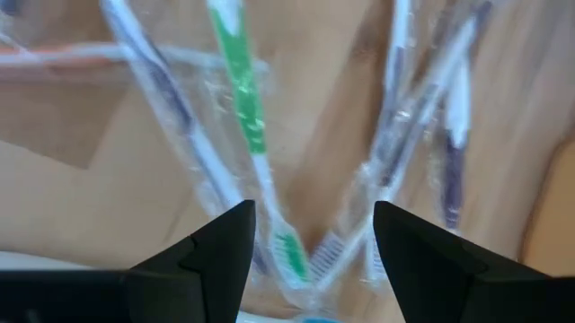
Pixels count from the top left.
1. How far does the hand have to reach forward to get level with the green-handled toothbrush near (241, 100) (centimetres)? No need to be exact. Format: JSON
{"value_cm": 4}
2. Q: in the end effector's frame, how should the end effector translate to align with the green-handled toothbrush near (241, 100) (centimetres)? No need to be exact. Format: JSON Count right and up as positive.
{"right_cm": -3, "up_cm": 3}
